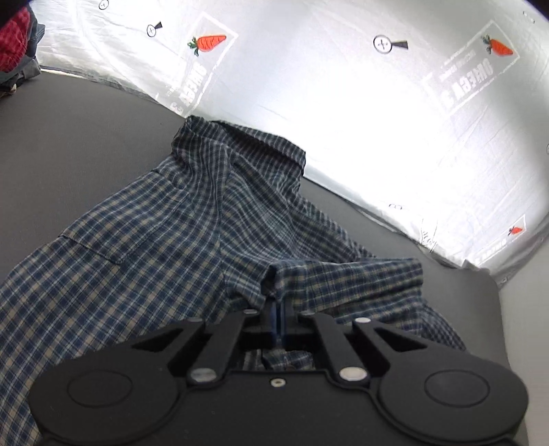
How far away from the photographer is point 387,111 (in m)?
0.35

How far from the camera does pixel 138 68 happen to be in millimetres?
380

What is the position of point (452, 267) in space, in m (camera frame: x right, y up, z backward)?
(0.377, -0.071, -0.462)

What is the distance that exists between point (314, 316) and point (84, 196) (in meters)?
0.18

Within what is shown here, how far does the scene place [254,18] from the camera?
0.28 metres

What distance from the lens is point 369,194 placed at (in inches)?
18.67

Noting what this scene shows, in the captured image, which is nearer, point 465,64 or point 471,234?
point 465,64

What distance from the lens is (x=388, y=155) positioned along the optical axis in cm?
41.2

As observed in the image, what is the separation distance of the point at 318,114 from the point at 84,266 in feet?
1.28

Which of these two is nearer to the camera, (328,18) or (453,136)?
(328,18)

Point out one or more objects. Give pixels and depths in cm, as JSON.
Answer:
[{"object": "white printed backdrop", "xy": [343, 103], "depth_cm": 36.1}]

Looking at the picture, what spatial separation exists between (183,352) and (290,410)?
0.04m

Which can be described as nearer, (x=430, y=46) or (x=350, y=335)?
(x=350, y=335)

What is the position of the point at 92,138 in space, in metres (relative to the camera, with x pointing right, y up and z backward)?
(-0.198, 0.102, -0.200)

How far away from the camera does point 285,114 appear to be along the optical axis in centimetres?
40.2

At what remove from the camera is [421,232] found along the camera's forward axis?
1.626 ft

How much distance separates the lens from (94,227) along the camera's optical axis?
139 millimetres

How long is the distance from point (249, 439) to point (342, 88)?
0.42 metres
